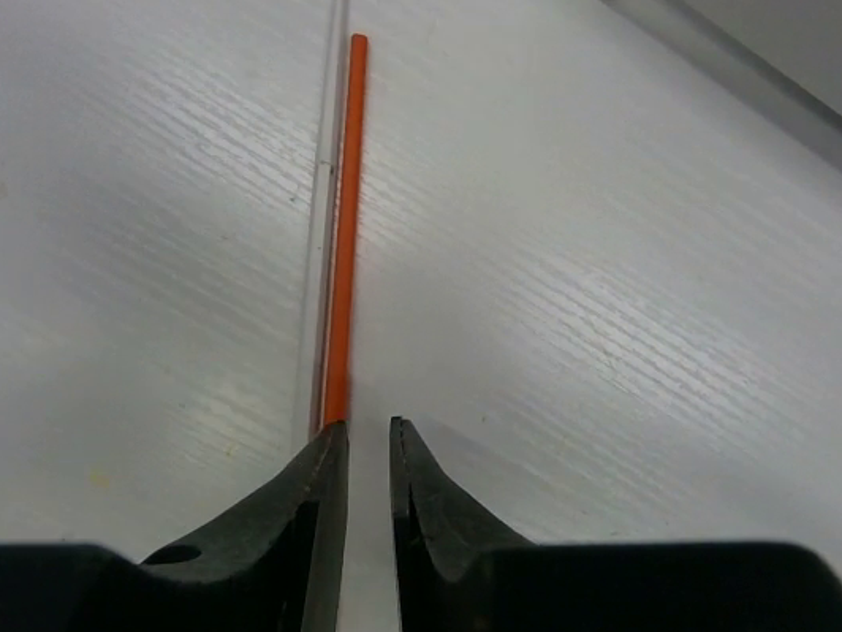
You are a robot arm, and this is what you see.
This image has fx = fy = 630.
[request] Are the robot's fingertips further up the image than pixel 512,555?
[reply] yes
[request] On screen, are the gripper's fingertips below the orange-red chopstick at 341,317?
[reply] yes
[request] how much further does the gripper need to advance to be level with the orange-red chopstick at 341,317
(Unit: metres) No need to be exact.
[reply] 0.04
